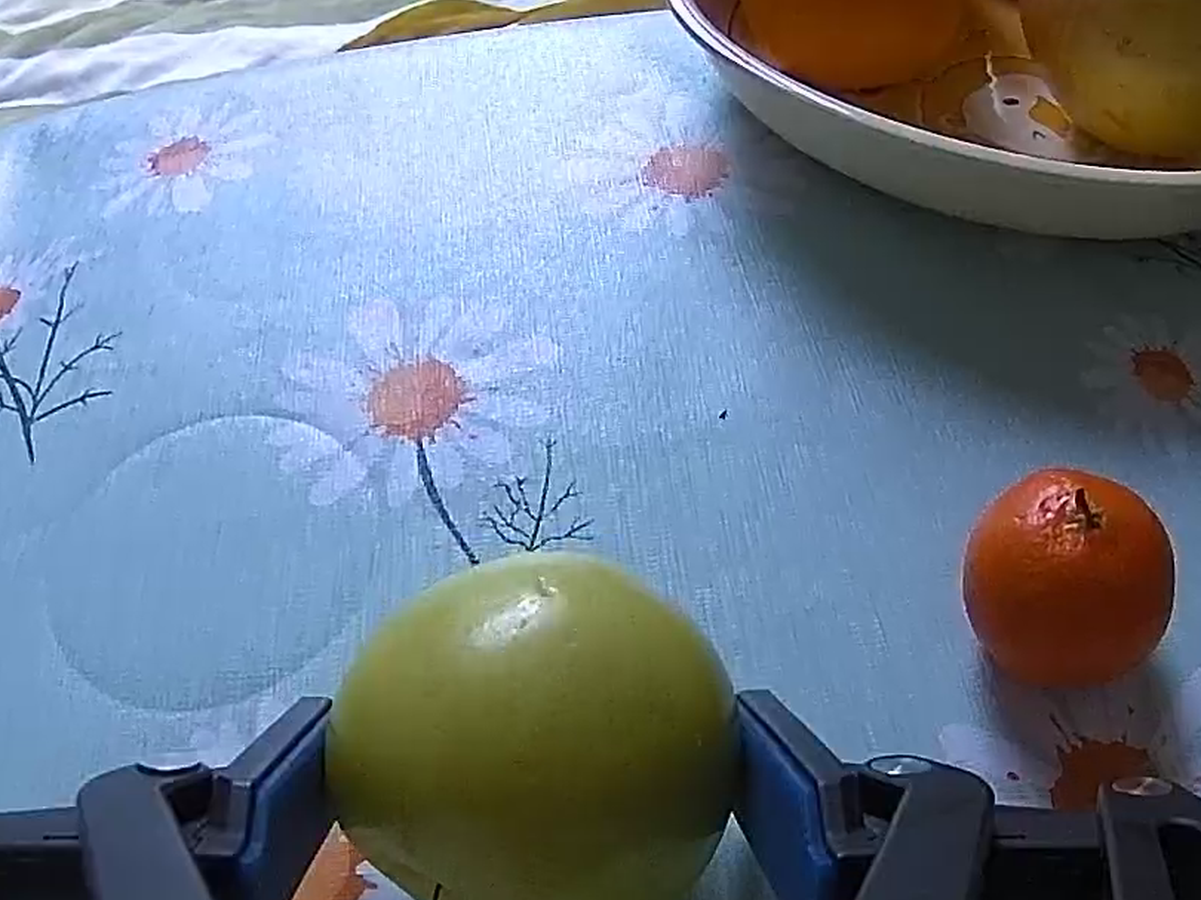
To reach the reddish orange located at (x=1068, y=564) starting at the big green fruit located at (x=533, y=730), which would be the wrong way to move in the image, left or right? Left
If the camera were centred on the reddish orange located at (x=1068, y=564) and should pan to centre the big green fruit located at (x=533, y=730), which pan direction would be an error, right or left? Right
